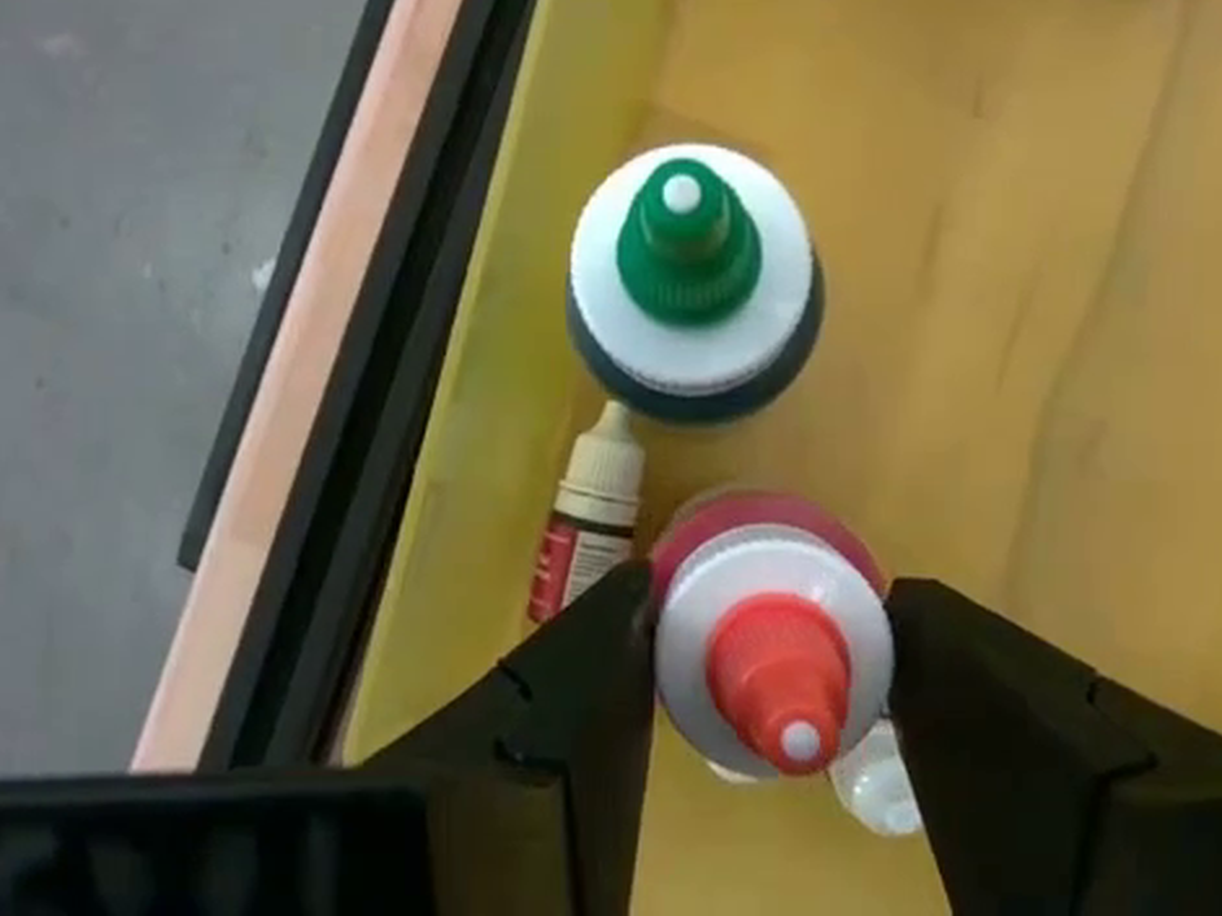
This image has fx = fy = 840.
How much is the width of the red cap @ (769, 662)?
1.5 centimeters.
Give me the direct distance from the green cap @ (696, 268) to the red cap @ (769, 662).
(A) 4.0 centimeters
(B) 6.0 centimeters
A
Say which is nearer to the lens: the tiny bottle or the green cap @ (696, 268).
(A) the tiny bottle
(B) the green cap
B
